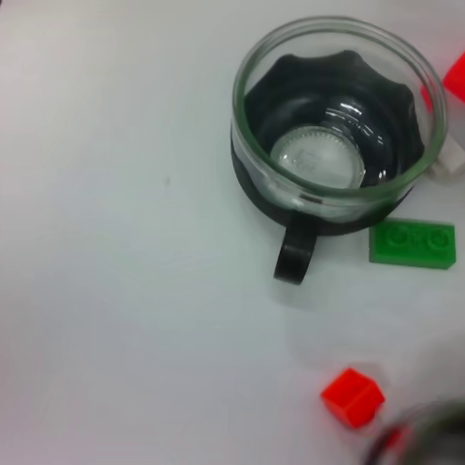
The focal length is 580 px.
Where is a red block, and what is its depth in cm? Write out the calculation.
Pixel: (353, 395)
Edge pixels: (335, 417), (372, 380)
Span in the image = sqrt((372 - 335)**2 + (417 - 380)**2) = 52 px
Actual span ~ 1.9 cm
Distance from the camera = focal length * actual span / span in the image = 580 * 1.9 / 52 = 21.2 cm
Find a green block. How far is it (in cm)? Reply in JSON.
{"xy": [413, 243], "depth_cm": 24.0}
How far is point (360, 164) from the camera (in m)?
0.25
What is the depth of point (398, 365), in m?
0.23
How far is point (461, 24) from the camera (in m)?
0.29
